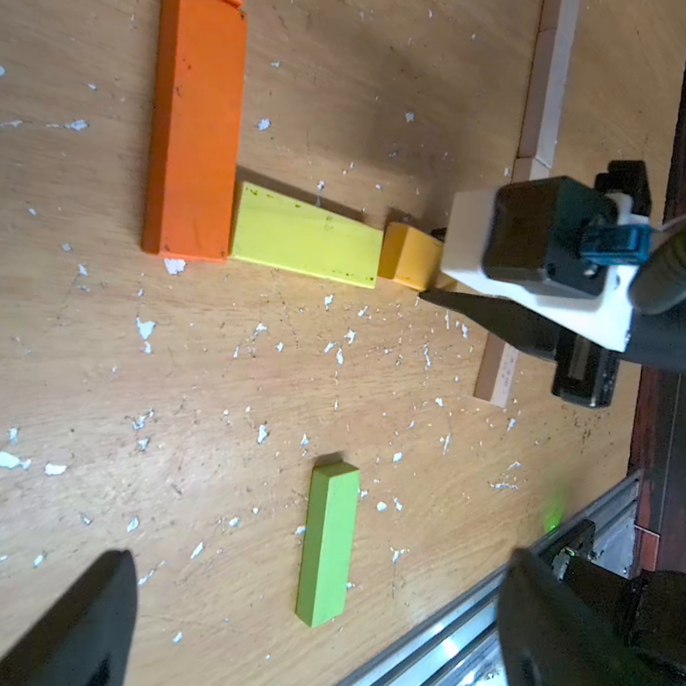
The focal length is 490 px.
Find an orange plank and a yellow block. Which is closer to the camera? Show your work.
Orange plank: at (199, 82), depth ≈ 17.9 cm
Yellow block: at (292, 234), depth ≈ 21.7 cm
Compare the depths: 17.9 < 21.7
Closer: orange plank
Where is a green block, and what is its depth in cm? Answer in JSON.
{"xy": [336, 478], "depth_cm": 25.7}
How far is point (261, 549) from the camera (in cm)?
24.3
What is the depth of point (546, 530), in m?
0.507
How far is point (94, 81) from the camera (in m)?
0.167
